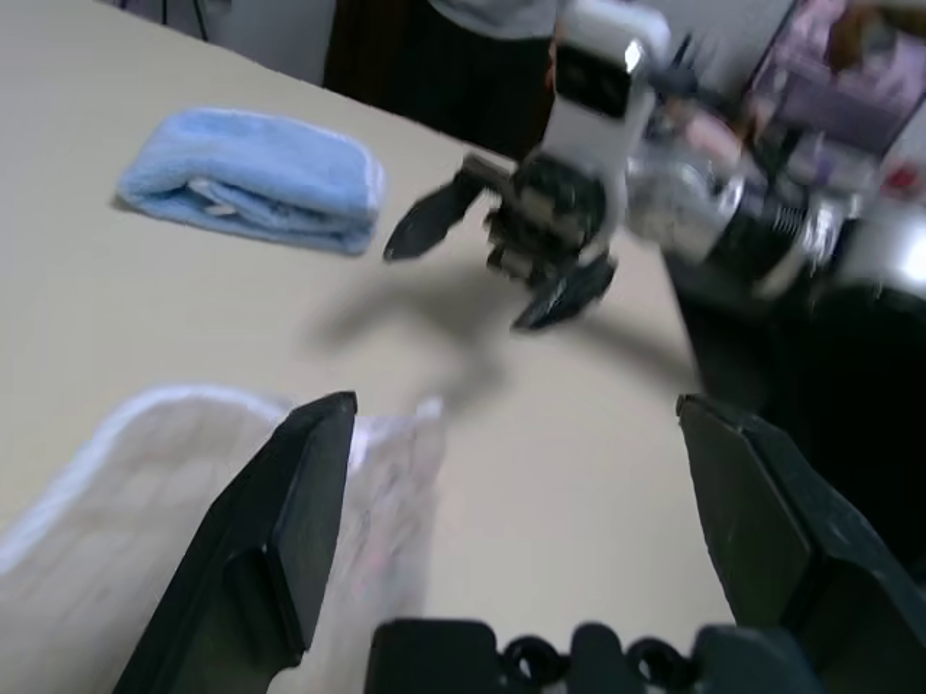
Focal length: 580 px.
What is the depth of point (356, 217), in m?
0.421
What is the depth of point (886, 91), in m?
0.885
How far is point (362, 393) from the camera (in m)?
0.314
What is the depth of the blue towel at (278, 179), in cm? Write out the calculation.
Physical size ≈ 16.1 cm
Edge pixels: (141, 152), (381, 200)
Apparent size = √((381 - 141)² + (200 - 152)²) = 245 px
Depth = focal length · physical size / apparent size = 580 · 16.1 / 245 = 38.1 cm
